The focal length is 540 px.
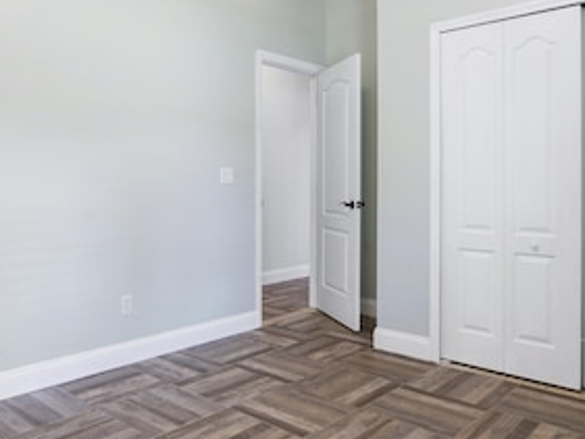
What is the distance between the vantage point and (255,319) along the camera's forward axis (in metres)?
4.19

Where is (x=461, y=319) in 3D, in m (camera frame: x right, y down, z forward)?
(1.02, 0.60, 3.46)

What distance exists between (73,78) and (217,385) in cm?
192

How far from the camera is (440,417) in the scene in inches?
107

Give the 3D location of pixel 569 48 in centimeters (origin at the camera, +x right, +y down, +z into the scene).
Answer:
(147, -92, 296)

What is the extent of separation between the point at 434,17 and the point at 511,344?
79.7 inches

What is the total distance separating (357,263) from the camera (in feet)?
13.8

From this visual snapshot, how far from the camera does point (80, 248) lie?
3.07 meters

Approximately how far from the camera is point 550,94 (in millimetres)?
3048

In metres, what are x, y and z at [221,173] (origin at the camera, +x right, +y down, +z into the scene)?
(-0.53, -0.34, 3.91)

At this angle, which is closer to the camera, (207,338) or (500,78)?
(500,78)

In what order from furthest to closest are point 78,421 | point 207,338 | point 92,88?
point 207,338, point 92,88, point 78,421

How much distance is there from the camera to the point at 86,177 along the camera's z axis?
3076 mm

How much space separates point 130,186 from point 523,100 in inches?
93.7

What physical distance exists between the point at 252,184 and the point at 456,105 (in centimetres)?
158

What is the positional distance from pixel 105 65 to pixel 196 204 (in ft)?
3.70

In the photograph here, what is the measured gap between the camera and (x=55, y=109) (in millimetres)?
2903

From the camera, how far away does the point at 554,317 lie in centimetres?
312

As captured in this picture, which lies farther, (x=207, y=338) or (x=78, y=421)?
(x=207, y=338)

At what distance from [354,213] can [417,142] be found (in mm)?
862

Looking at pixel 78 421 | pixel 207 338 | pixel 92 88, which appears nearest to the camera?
pixel 78 421

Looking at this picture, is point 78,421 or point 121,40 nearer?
point 78,421

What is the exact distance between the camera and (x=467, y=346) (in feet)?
11.3
